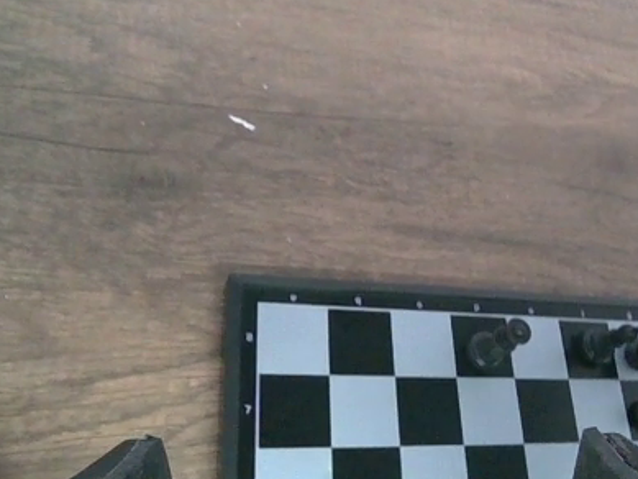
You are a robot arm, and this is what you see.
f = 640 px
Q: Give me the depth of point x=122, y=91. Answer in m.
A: Approximately 0.346 m
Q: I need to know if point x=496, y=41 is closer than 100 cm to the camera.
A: Yes
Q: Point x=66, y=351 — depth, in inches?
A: Approximately 11.2 in
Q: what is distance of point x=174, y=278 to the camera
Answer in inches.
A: Approximately 12.2 in
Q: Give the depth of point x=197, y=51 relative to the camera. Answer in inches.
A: Approximately 14.5 in
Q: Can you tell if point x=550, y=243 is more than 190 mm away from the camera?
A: Yes
